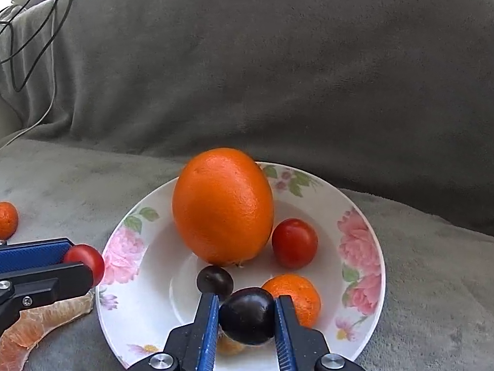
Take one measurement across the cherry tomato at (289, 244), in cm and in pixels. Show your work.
True span ≈ 3.0 cm
Endpoints: (271, 244), (318, 244)
Span in pixels = 318 - 271 = 47 px
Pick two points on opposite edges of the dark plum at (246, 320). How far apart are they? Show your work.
True span ≈ 2.3 cm
Endpoints: (246, 288), (246, 345)
Span in pixels = 345 - 288 = 57 px
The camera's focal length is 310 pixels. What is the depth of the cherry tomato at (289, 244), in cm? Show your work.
Depth = focal length · true span / span in pixels = 310 · 3.0 / 47 = 19.8 cm
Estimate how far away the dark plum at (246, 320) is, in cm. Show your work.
Depth = focal length · true span / span in pixels = 310 · 2.3 / 57 = 12.5 cm
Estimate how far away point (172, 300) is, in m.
0.195
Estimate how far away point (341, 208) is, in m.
0.203
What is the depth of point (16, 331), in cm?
16.5
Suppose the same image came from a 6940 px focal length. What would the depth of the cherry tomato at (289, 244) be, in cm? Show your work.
Depth = focal length · true span / span in pixels = 6940 · 3.0 / 47 = 443.0 cm
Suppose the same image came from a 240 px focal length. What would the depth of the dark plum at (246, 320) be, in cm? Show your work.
Depth = focal length · true span / span in pixels = 240 · 2.3 / 57 = 9.7 cm
